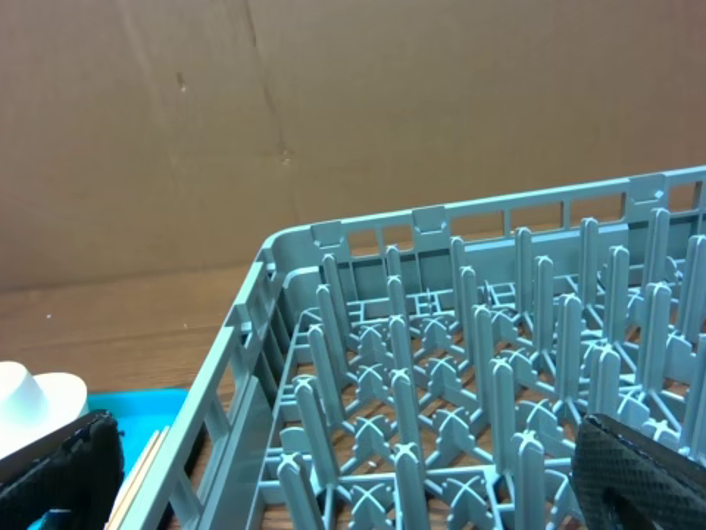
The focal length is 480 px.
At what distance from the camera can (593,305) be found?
16.34 inches

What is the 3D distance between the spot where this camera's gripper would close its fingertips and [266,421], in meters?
0.256

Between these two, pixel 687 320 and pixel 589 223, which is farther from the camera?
pixel 589 223

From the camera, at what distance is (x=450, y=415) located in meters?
0.313

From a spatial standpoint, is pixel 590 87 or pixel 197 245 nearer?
pixel 590 87

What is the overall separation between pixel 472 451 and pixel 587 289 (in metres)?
0.197

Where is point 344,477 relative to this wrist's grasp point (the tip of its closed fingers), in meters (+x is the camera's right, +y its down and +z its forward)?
(-0.003, 0.093, 0.191)

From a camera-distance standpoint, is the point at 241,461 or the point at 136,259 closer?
the point at 241,461

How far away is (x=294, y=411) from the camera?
1.189 ft

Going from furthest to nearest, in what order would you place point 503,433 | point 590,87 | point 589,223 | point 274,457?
1. point 590,87
2. point 589,223
3. point 274,457
4. point 503,433

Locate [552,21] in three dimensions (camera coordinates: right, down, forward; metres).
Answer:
(0.211, -0.258, 0.504)

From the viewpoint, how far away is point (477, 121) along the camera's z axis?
555 millimetres

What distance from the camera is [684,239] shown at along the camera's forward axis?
428 millimetres

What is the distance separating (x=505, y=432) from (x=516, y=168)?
38.5cm

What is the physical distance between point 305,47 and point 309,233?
0.229 m

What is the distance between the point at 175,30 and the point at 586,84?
0.464 m

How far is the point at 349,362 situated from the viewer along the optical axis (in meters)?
0.417

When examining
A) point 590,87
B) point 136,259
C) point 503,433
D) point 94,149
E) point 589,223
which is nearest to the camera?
point 503,433

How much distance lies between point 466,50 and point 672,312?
1.092 feet

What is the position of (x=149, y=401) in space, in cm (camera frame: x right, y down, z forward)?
(-17.3, 11.6, 40.2)

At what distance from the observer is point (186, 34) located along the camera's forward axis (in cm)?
53.4

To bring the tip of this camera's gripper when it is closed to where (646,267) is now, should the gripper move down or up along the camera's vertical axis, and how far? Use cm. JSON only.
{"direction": "up", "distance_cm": 3.3}

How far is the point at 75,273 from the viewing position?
69.2cm

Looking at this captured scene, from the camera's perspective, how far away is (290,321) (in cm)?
45.2

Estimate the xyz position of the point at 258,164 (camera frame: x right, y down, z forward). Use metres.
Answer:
(-0.119, -0.127, 0.597)

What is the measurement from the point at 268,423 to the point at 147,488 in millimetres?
141

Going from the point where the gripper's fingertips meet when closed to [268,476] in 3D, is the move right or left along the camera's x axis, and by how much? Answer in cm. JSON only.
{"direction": "left", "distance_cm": 5.3}
